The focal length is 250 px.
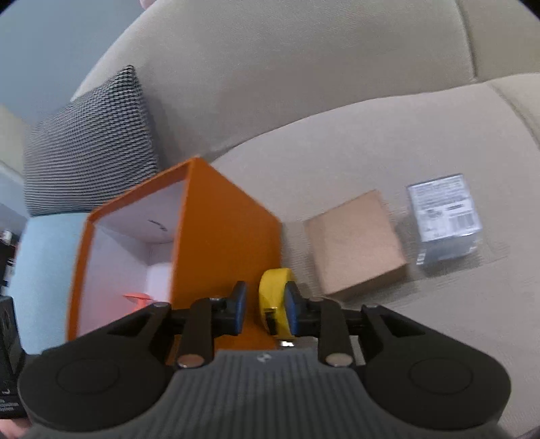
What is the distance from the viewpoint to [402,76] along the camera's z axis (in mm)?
275

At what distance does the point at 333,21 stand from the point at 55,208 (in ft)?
2.121

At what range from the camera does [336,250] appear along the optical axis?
186 mm

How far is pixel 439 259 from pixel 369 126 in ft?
0.646

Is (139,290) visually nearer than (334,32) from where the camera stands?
No

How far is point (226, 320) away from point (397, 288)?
0.544ft

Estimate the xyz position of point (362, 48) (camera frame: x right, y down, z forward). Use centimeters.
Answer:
(13.2, -25.1, 25.8)

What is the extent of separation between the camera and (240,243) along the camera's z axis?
21.0cm

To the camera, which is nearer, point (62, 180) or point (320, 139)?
point (320, 139)

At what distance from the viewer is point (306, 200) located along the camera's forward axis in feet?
0.953

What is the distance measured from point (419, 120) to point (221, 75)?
280 millimetres

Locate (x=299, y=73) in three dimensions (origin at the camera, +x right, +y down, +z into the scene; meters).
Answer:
(0.049, -0.224, 0.303)

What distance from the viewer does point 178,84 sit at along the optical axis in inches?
12.89

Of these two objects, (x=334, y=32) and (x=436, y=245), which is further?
(x=334, y=32)

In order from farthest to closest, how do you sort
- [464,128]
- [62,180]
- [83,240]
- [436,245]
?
[62,180] → [83,240] → [464,128] → [436,245]

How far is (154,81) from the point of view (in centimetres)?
32.3

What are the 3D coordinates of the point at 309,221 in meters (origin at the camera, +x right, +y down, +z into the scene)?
(0.039, -0.011, 0.216)

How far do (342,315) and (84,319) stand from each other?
1.005 feet

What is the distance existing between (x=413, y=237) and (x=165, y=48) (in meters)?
0.412

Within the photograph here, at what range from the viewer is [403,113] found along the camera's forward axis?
272 millimetres

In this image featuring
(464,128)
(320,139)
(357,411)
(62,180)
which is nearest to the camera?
(357,411)

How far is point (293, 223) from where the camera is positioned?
0.286 metres

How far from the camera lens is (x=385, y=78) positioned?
0.284 meters
